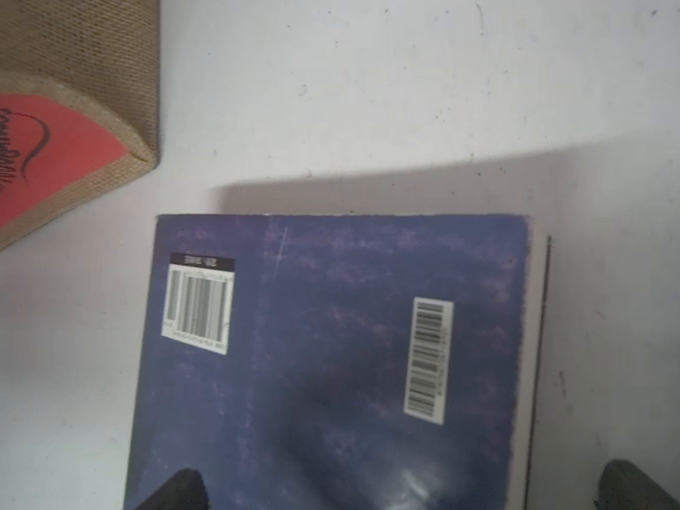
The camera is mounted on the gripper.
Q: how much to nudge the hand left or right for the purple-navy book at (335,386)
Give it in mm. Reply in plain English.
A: That's 9 millimetres to the left.
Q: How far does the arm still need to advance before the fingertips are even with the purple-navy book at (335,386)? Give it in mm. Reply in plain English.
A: Still 11 millimetres.
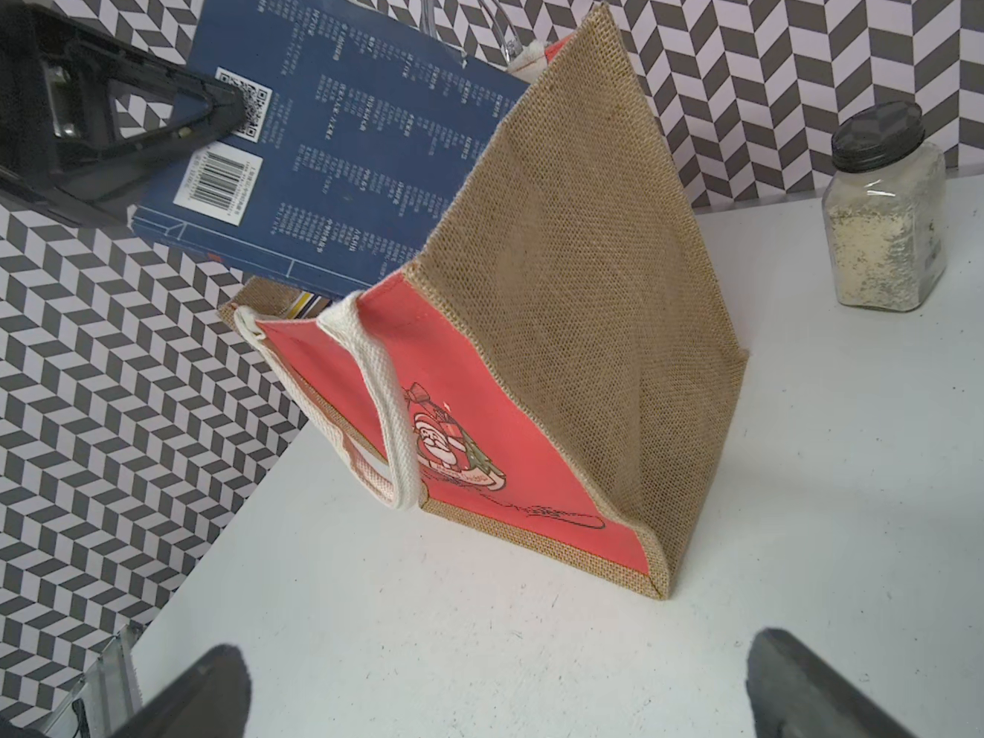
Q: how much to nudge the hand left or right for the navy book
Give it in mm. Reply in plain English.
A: That's 64 millimetres to the left.
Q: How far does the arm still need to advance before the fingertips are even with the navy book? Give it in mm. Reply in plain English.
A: Still 224 millimetres.
